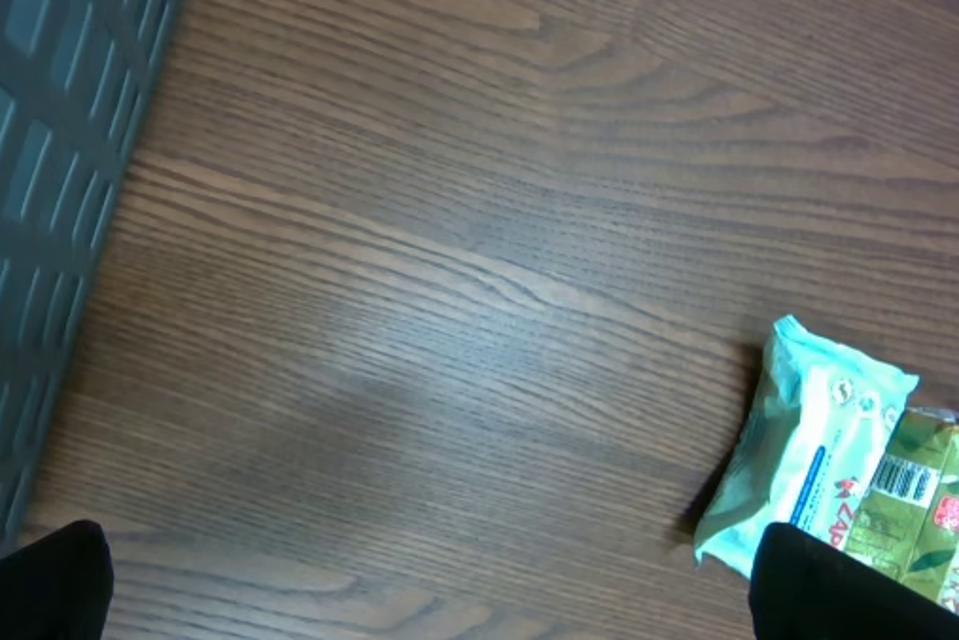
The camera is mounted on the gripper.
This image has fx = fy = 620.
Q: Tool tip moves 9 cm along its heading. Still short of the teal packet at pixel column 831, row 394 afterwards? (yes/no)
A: yes
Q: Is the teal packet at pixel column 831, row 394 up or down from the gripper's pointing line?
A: down
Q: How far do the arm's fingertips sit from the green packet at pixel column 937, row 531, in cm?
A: 32 cm
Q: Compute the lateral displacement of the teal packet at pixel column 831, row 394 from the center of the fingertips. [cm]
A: 19 cm to the right
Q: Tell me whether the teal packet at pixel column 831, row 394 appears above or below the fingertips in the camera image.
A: above
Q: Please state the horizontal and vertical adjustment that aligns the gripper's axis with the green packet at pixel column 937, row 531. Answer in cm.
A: 25 cm to the right, then 14 cm down
